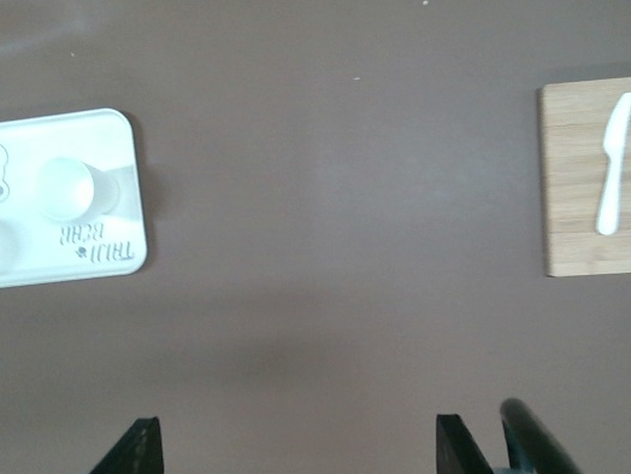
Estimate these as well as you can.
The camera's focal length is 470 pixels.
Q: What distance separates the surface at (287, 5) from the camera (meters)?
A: 0.61 meters
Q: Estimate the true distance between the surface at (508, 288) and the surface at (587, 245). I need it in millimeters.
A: 108 millimeters
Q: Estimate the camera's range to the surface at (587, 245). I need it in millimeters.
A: 566 millimeters
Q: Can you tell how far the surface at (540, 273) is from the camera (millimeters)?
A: 584 millimeters
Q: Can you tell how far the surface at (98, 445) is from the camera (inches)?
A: 26 inches
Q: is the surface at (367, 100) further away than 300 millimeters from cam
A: yes
